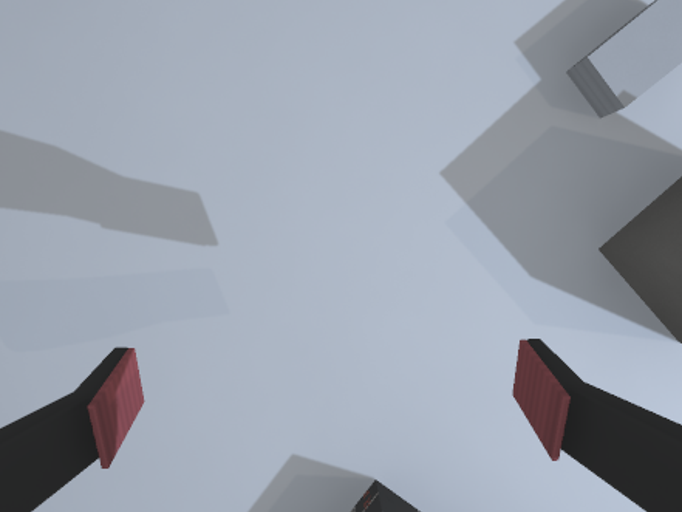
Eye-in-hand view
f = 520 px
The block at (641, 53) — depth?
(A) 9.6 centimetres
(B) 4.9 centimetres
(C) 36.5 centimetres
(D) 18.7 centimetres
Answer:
D
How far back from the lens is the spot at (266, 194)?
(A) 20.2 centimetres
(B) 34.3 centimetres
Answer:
A
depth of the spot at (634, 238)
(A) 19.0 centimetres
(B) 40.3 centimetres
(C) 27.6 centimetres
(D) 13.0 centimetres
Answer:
A
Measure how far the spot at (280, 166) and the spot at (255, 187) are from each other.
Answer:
1.3 centimetres
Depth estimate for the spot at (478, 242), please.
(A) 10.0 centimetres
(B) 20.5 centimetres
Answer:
B
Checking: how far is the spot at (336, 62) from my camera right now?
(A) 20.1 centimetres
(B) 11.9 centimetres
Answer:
A
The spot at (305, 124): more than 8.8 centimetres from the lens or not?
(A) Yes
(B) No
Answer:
A
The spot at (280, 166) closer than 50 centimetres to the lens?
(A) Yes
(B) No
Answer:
A
